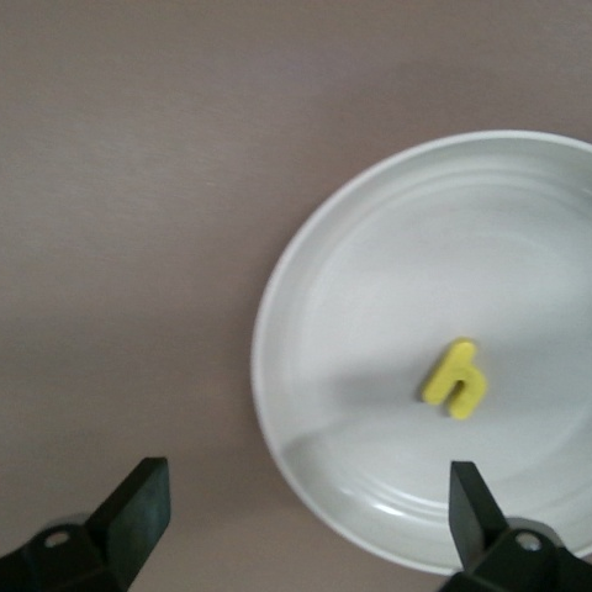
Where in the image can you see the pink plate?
not in view
